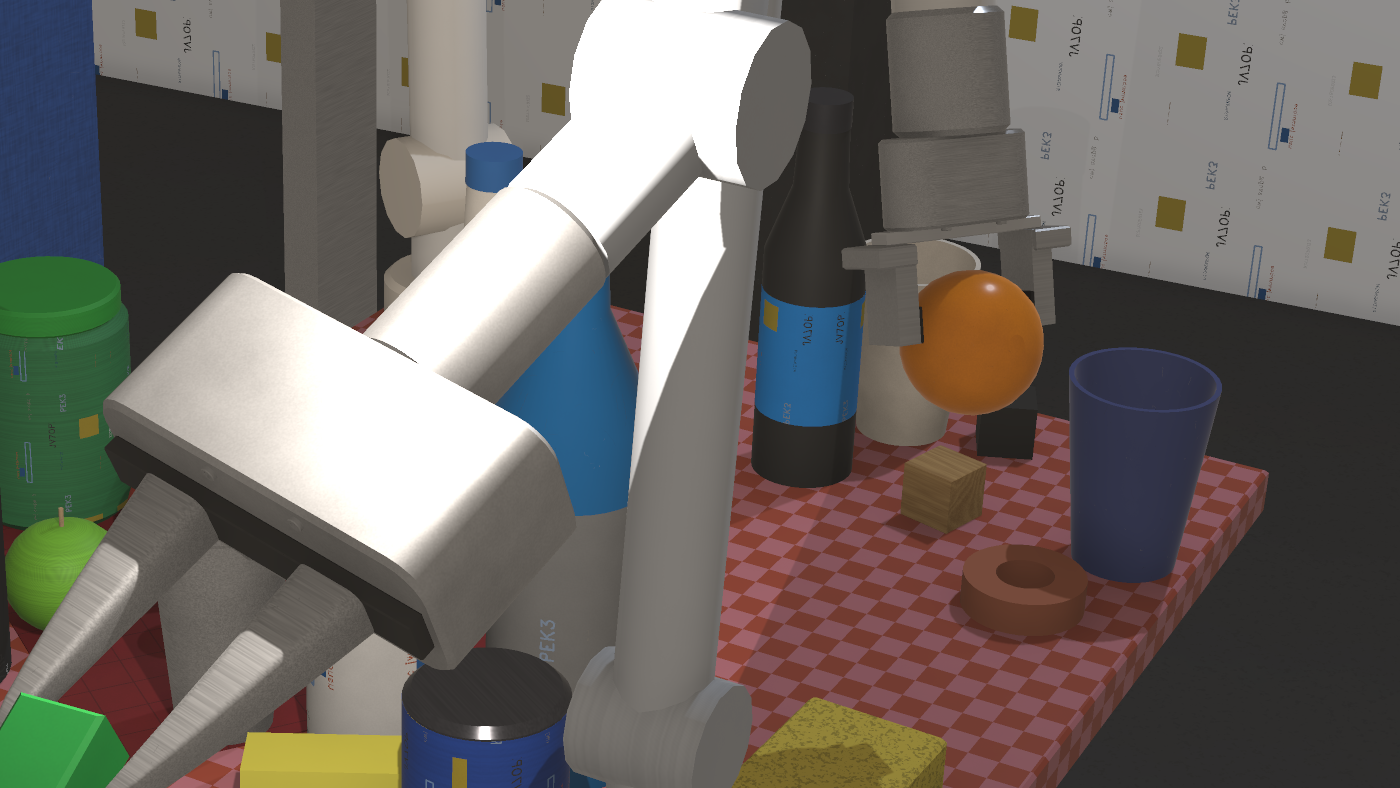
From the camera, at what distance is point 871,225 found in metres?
3.210

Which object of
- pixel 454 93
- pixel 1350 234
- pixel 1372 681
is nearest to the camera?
pixel 454 93

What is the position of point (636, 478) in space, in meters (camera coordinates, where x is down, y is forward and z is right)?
(0.033, 1.107, -0.025)

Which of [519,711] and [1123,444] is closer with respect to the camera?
[519,711]

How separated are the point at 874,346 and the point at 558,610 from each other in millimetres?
430

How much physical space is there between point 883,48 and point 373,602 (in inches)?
93.97

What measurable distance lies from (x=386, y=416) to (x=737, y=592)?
29.67 inches

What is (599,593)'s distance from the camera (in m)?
1.314

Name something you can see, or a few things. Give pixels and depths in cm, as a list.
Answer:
- jar [59, 388]: 152.3 cm
- bottle [811, 312]: 161.0 cm

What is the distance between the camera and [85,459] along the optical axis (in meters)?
1.547

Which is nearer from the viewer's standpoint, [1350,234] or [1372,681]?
[1372,681]

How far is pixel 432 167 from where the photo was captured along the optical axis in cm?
176.8

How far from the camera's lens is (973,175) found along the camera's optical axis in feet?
4.307

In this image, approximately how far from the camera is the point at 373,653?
4.304 feet

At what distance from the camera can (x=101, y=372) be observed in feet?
5.034

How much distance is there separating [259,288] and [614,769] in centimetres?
36.6

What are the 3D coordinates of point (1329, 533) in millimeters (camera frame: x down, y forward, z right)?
(154, 3124, 693)

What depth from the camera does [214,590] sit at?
4.373ft
